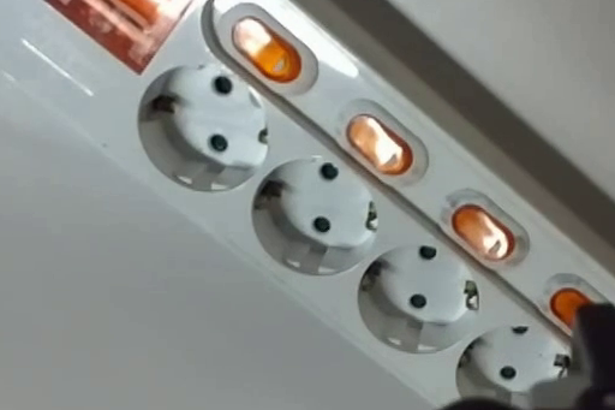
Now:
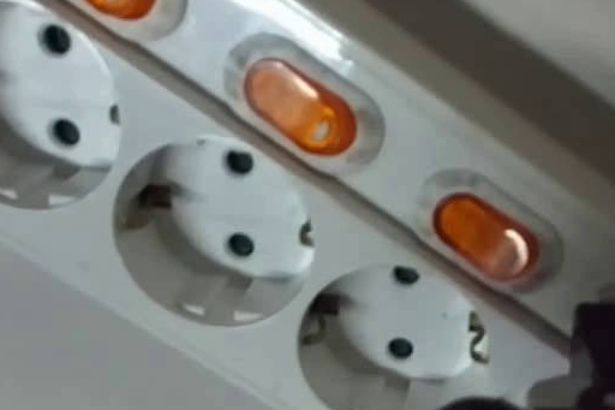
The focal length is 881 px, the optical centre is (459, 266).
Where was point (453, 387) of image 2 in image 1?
[452, 329]
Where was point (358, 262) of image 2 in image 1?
[400, 242]
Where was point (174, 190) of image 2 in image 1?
[283, 186]
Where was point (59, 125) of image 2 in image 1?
[214, 138]
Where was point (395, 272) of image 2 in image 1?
[420, 249]
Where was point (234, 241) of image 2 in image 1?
[317, 221]
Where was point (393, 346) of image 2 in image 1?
[413, 299]
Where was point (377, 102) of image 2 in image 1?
[426, 146]
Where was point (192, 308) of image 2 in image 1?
[292, 262]
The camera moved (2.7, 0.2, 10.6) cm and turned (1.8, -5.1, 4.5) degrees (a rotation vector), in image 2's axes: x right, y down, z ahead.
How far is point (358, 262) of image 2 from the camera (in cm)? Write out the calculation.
In image 1: (400, 242)
Lens distortion: small
Without the rotation = (400, 242) rotated by (-1.8, 5.1, -4.5) degrees = (478, 271)
Disparity in x = 478 − 358 = 120 px
Pixels from centre = 478 − 459 = 19 px
Depth = (focal length × move right − pixels from centre × move ahead) / disparity = (881 × 2.7 − 19 × 10.6) / 120 = (2378.7 − 201.4) / 120 = 2177.3 / 120 = 18.1 cm
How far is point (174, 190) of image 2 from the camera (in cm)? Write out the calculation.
In image 1: (283, 186)
Lens distortion: small
Without the rotation = (283, 186) rotated by (-1.8, 5.1, -4.5) degrees = (359, 226)
Disparity in x = 359 − 174 = 185 px
Pixels from centre = 359 − 459 = -100 px
Depth = (focal length × move right − pixels from centre × move ahead) / disparity = (881 × 2.7 − (-100) × 10.6) / 185 = (2378.7 − (-1060)) / 185 = 3438.7 / 185 = 18.6 cm
